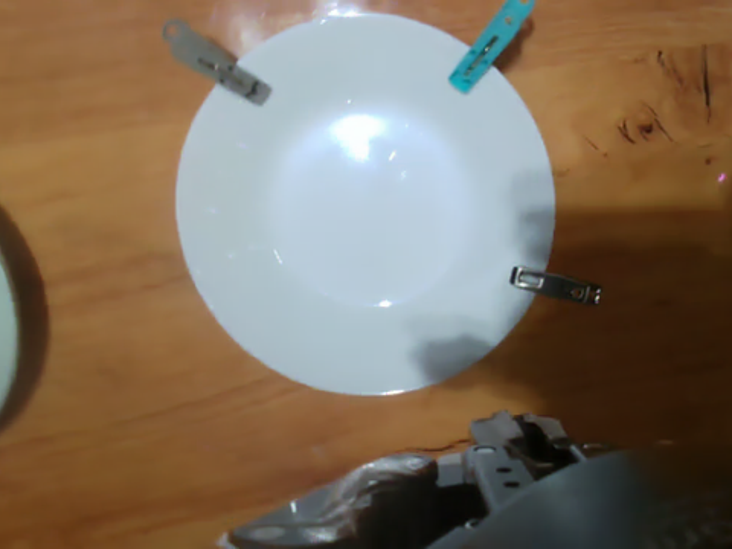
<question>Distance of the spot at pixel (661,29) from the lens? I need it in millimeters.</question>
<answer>373</answer>
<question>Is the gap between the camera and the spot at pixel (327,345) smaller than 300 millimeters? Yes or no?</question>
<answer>No</answer>
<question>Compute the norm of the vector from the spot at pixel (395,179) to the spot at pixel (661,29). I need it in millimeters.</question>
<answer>166</answer>
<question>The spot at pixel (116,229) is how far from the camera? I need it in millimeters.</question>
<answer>422</answer>
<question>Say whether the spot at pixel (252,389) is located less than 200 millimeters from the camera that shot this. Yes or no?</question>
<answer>No</answer>
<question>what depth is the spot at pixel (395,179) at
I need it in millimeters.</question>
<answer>396</answer>
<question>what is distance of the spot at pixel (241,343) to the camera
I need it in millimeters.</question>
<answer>393</answer>
